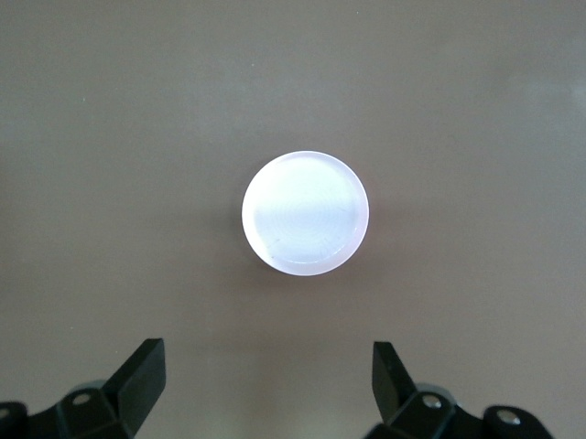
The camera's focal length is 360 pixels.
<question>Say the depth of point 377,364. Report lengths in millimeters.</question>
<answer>142 millimeters, roughly.</answer>
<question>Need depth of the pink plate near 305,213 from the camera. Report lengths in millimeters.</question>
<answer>Maybe 533 millimeters.</answer>
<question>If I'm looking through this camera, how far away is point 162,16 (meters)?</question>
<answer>Somewhere near 0.478 meters.</answer>
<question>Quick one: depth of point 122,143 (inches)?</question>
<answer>Roughly 19.9 inches from the viewpoint.</answer>
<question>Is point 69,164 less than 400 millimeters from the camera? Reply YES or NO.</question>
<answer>NO</answer>
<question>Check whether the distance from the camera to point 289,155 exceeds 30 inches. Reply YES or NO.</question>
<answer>NO</answer>
